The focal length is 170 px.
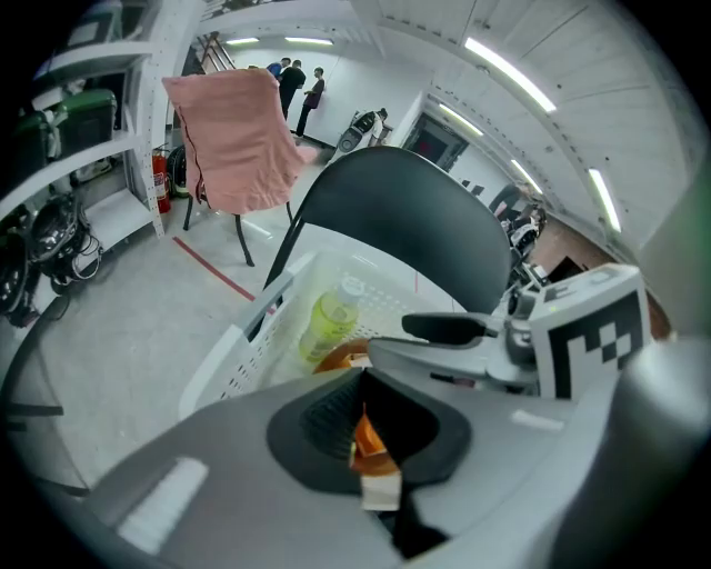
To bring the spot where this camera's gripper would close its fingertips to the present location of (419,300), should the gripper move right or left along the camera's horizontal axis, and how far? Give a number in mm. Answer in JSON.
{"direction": "right", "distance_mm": 83}

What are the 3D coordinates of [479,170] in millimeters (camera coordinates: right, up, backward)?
(3687, 3524, -4004)

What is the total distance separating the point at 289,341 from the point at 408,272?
55.94 inches

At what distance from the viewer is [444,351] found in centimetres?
10.4

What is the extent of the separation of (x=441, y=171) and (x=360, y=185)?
5.77 inches

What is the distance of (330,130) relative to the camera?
2.835m

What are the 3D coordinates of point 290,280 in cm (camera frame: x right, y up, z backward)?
(-7.5, 0.2, -16.9)

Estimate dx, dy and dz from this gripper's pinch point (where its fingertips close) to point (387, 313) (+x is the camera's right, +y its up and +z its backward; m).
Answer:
(0.037, -0.001, -0.176)

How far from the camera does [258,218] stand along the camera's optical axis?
1115 millimetres

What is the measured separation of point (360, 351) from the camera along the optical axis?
303 mm

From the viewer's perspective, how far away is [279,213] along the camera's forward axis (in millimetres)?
1259

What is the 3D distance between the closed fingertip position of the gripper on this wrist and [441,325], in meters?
0.098

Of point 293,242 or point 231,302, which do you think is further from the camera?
point 231,302

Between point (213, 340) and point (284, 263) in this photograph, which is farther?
point (213, 340)

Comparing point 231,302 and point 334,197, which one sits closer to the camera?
point 334,197

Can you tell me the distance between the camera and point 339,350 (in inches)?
11.38

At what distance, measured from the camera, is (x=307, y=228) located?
4.266 ft

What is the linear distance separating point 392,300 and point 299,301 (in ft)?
0.473

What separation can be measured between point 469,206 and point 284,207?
1510 millimetres

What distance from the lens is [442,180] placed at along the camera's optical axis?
248mm

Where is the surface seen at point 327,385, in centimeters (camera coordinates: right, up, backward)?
(-1.7, -5.2, -7.6)

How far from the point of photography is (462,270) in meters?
0.291

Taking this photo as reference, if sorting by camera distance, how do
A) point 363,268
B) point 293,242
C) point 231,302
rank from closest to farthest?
point 363,268 < point 293,242 < point 231,302

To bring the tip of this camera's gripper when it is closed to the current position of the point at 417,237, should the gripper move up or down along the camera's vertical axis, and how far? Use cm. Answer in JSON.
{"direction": "up", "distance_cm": 13.3}

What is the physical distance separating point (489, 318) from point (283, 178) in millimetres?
952

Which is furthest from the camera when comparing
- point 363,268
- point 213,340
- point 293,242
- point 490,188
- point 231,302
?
point 490,188

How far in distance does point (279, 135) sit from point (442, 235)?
2.150 ft
